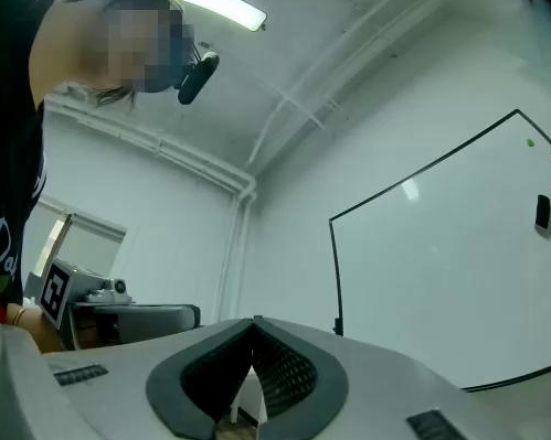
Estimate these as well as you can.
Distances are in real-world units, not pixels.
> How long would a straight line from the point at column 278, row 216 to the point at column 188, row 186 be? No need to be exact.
That's roughly 1.1 metres.
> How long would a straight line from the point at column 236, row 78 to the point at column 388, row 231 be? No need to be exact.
That's roughly 2.0 metres.
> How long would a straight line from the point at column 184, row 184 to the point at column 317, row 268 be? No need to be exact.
That's roughly 1.6 metres.
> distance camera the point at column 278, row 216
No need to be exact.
1.8 metres or so.
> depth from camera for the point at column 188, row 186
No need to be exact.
1.7 metres or so.
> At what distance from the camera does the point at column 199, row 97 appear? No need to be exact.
I'd say 1.7 metres.
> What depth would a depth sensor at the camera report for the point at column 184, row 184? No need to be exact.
1.7 metres or so.
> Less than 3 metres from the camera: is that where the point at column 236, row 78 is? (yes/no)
Yes.
